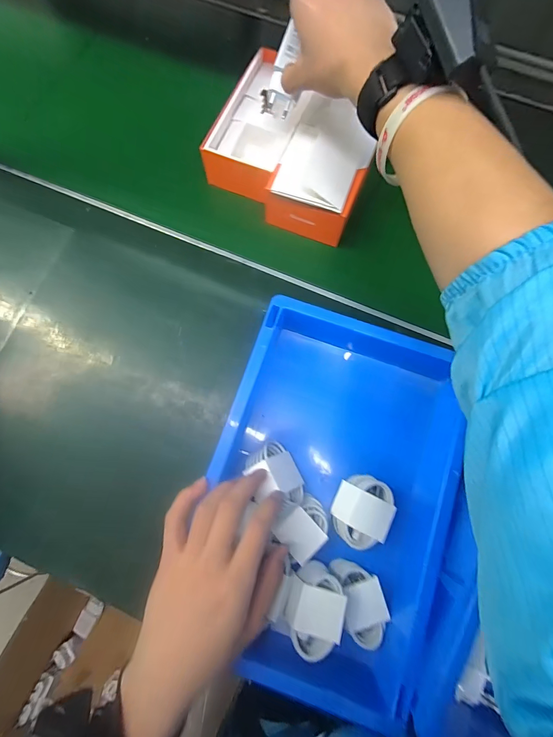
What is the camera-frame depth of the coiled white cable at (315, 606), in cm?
28.4
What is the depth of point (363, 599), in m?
0.293
